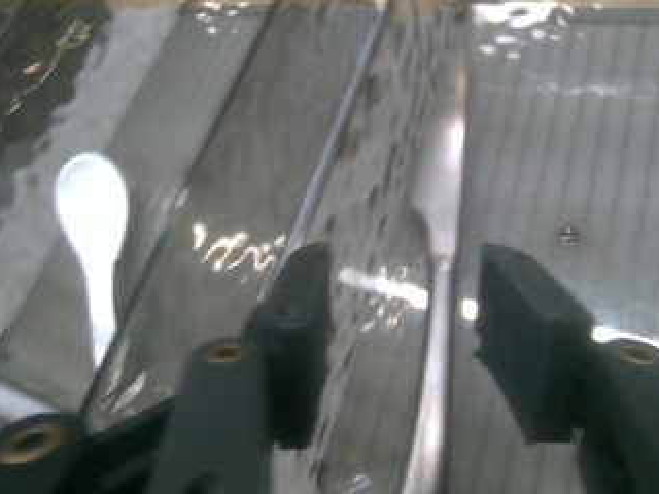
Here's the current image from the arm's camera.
If you measured from the camera, would the spot at (215, 126) or the spot at (536, 50) be closer?

spot at (215, 126)

More than 25 cm between the camera and the spot at (482, 437)? Return a boolean.

false

What's the distance from my viewpoint to the spot at (260, 23)? Use cm. Round it.

29

Looking at this photo, what's the depth of the spot at (365, 318)? Use cm. Round it.

20

